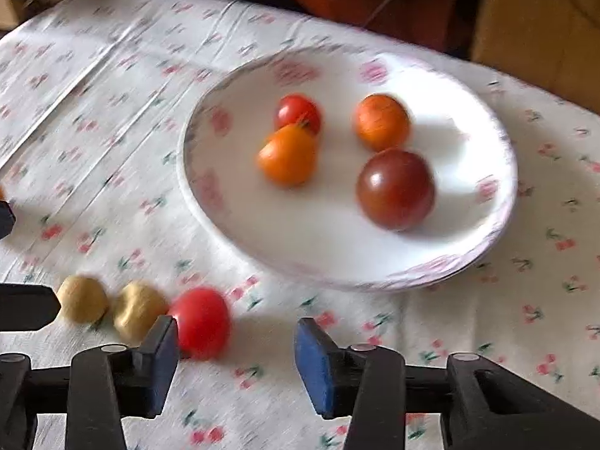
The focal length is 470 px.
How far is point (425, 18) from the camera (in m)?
0.40
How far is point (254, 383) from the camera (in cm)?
19.9
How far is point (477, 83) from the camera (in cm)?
29.7
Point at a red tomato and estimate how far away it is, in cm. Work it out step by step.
Position in the image: (202, 322)
Opposite edges: (192, 288), (215, 358)
Apparent size = sqrt((215 - 192)^2 + (358 - 288)^2) = 74 px
True size: about 3.3 cm
Depth = focal length * true size / apparent size = 470 * 3.3 / 74 = 21.0 cm
